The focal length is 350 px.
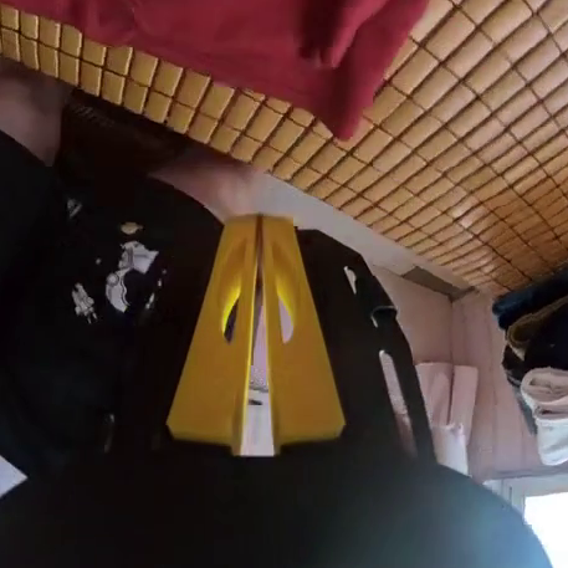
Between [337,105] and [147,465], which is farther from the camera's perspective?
[337,105]

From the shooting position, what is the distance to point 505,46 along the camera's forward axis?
7.55 inches

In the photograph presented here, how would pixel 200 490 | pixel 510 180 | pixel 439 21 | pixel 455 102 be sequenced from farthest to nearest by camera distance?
pixel 510 180 > pixel 455 102 > pixel 439 21 > pixel 200 490

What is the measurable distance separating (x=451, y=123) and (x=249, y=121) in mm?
182

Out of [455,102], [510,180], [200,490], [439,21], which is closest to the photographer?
[200,490]

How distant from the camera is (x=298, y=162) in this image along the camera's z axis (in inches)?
12.93

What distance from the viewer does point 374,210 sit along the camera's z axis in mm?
383

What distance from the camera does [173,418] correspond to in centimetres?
6.4

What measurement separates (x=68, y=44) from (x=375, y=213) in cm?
35.8

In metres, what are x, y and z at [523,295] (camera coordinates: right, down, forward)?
(0.387, 0.033, 0.498)

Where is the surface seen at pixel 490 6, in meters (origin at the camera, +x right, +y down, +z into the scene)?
(0.150, -0.181, 0.167)

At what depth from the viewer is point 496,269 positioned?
1.504ft

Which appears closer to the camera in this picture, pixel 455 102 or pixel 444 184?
pixel 455 102

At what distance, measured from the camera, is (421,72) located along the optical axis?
0.226 meters

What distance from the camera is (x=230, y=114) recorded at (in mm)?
283

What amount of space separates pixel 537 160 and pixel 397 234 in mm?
185

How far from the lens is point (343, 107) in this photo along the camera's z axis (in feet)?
0.759

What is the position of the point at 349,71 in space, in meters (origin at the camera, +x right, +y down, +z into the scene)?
(0.048, -0.143, 0.208)

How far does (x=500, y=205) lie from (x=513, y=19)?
216 mm

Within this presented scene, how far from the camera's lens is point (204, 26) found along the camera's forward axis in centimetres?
19.0

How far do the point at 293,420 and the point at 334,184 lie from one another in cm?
31.6
